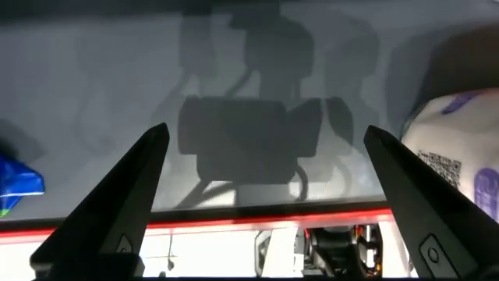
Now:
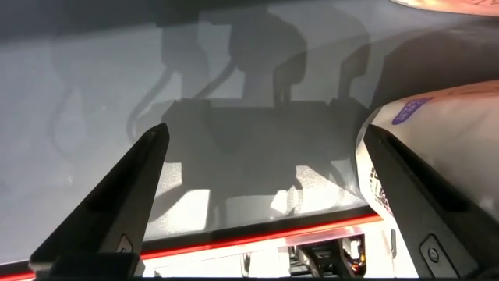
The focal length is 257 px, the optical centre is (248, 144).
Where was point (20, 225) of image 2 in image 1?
hidden
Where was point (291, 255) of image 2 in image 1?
[305, 258]
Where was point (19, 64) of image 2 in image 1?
[143, 30]
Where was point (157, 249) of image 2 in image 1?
[242, 211]
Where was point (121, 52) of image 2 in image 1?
[233, 27]
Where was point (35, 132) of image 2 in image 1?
[148, 92]
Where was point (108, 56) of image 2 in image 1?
[221, 29]
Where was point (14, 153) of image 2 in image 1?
[128, 109]
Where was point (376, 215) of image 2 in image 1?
hidden
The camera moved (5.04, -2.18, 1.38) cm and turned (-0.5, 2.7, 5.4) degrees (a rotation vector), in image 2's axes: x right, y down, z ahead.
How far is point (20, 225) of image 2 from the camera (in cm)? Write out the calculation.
Same point in image 1: hidden, so can't triangulate
Estimated depth ≈ 15.6 cm
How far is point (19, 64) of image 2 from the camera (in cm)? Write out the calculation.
Same point in image 1: (143, 30)
Lens distortion: small
Without the rotation = (143, 30) rotated by (0.5, -2.7, -5.4) degrees = (117, 36)
Shift in x = 117 - 19 = 98 px
Pixels from centre = 117 - 248 = -131 px
Depth = (focal length · move right - pixels from centre · move ahead) / shift = (257 · 5.04 - (-131) · 1.38) / 98 = (1295.28 - (-180.78)) / 98 = 1476.06 / 98 = 15.1 cm
